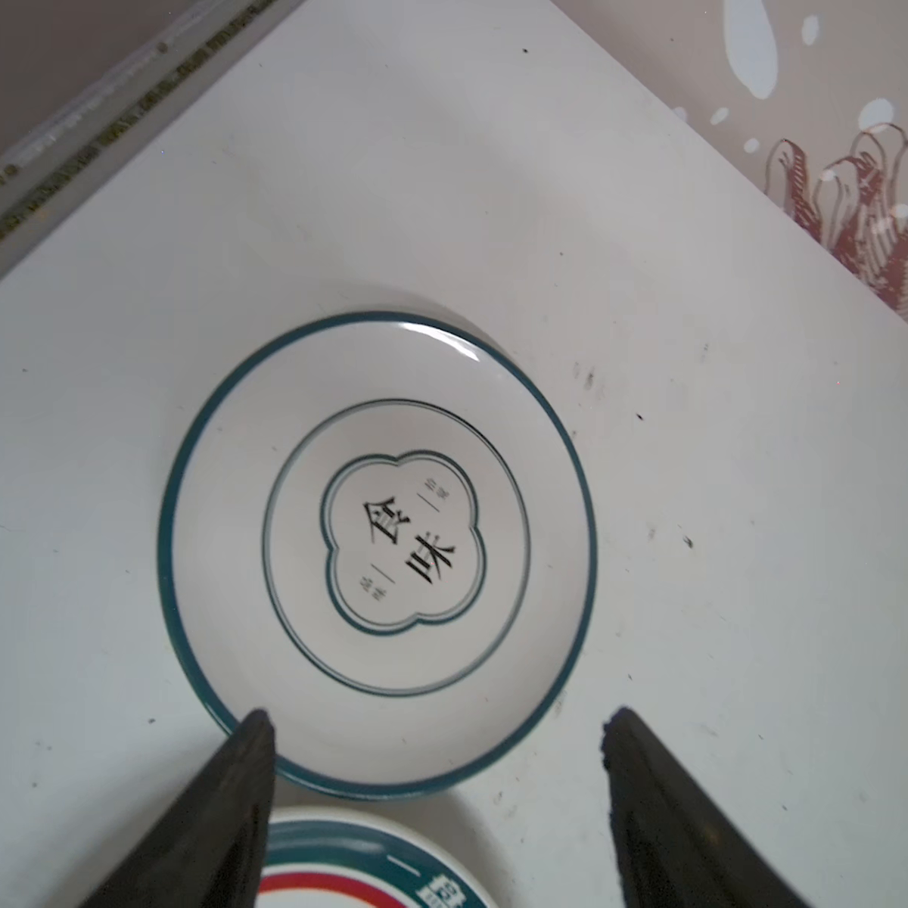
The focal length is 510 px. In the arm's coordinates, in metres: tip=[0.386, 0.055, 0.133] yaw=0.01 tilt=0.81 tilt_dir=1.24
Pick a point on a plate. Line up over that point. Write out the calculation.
Plate: at (377, 534)
Going straight down, the gripper lands at: (330, 668)
Error right in the picture ~ 0.017 m
Error up in the picture ~ 0.050 m
Picture right, in the arm's axes = (cos(yaw), sin(yaw)) = (cos(0.01), sin(0.01)) = (1.000, 0.010)
Picture up, in the arm's axes = (-sin(yaw), cos(yaw)) = (-0.010, 1.000)
Move = error right * picture right + error up * picture up = 0.017 * (1.000, 0.010) + 0.050 * (-0.010, 1.000) = (0.017, 0.050) m
Target = tip + move = (0.386, 0.055) + (0.017, 0.050) = (0.403, 0.105) m
Length of the move = sqrt(0.017**2 + 0.050**2) = 0.053 m
Lined up already (within 0.02 m)? 0.053 >= 0.02, so no
